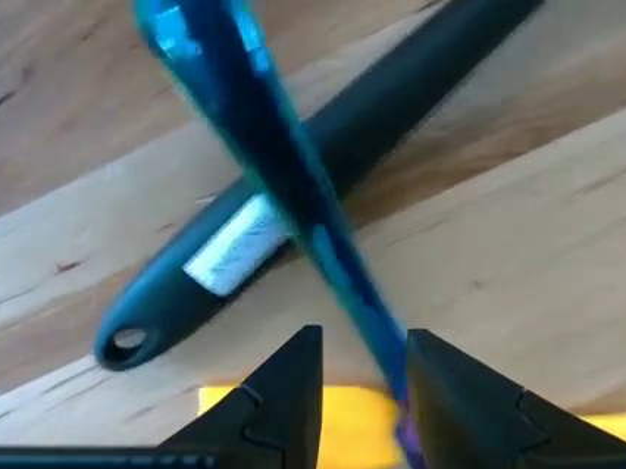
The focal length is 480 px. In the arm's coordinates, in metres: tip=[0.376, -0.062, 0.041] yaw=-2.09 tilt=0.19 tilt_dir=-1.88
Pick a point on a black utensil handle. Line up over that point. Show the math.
Black utensil handle: at (175, 281)
Where the gripper would land: (341, 319)
Offset right in the picture ≈ -0.042 m
Offset up in the picture ≈ 0.012 m
Picture right, in the arm's axes = (cos(yaw), sin(yaw)) = (cos(-2.09), sin(-2.09)) = (-0.496, -0.868)
Picture up, in the arm's axes = (-sin(yaw), cos(yaw)) = (0.868, -0.496)
Move = offset right * picture right + offset up * picture up = -0.042 * (-0.496, -0.868) + 0.012 * (0.868, -0.496) = (0.031, 0.031) m
Target = tip + move = (0.376, -0.062) + (0.031, 0.031) = (0.407, -0.031) m
Length of the move = sqrt(0.031^2 + 0.031^2) = 0.044 m
Lined up before the move (within 0.02 m)? 0.044 >= 0.02, so no
